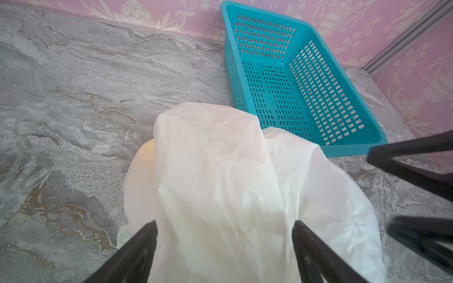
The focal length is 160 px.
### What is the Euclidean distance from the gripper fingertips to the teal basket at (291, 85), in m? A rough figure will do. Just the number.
0.45

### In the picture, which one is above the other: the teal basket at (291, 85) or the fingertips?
the teal basket at (291, 85)

